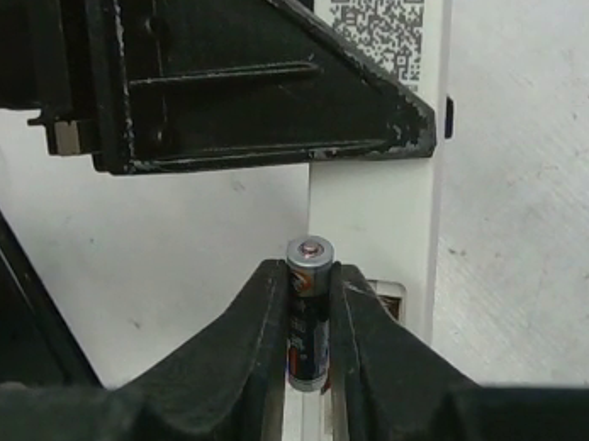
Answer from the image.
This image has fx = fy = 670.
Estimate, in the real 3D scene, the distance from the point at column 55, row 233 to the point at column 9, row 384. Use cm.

10.0cm

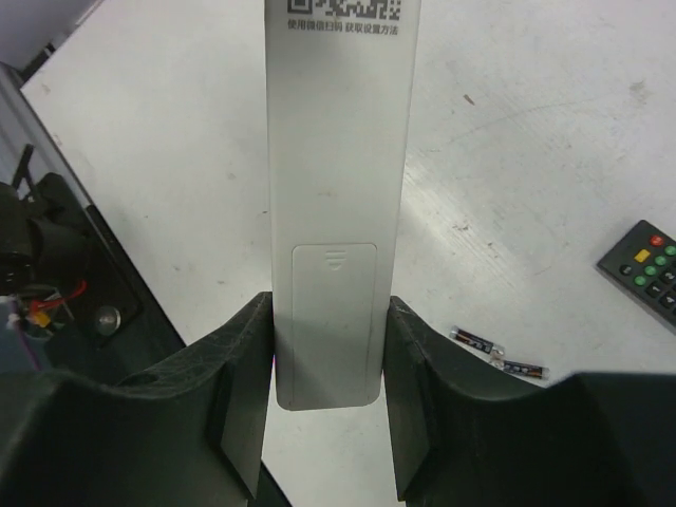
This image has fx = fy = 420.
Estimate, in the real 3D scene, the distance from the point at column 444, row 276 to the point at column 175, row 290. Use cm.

25.8cm

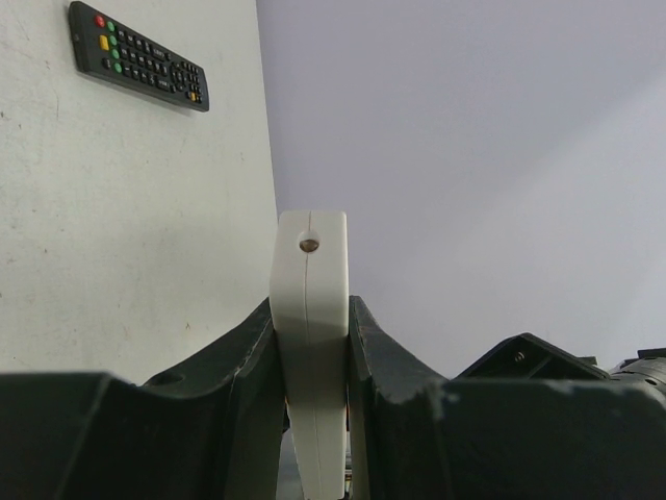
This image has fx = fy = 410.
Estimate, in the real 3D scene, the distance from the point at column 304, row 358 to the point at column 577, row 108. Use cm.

85.0cm

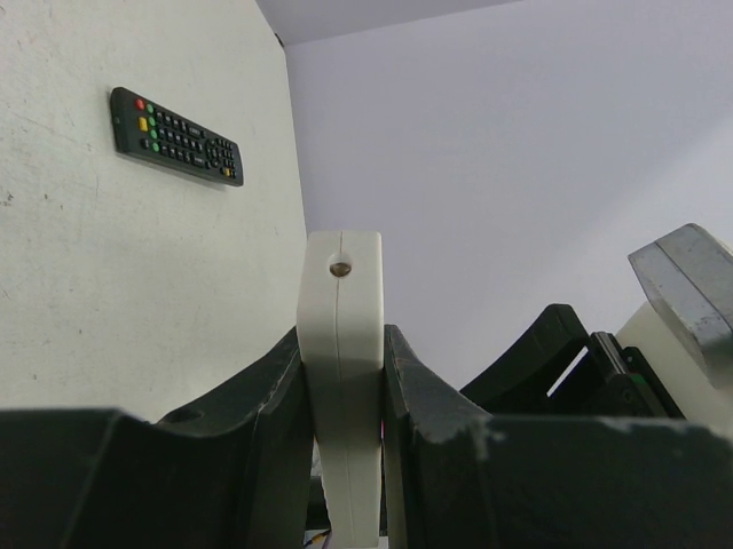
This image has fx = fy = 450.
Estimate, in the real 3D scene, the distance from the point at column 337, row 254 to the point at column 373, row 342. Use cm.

2.4cm

